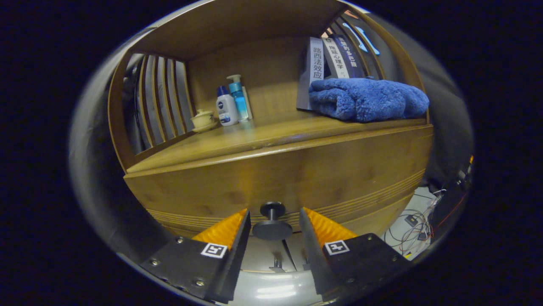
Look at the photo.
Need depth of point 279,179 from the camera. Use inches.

5.0 in or so.

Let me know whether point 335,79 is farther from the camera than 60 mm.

Yep

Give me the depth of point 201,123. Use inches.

Around 14.5 in.

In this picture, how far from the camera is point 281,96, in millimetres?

422 mm or so.

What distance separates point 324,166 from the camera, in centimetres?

Estimated at 12.2 cm.

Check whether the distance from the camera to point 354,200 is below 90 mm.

Nope

